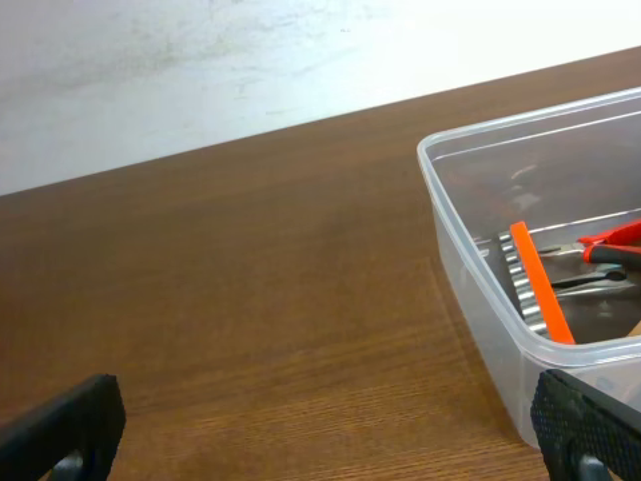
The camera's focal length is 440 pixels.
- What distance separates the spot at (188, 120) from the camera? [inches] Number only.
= 23.2
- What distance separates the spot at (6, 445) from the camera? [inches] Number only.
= 2.5
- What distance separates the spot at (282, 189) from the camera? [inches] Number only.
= 18.8
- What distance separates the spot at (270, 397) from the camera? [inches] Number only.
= 10.9
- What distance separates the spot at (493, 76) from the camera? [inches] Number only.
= 22.9
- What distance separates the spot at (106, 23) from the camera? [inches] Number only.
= 20.3
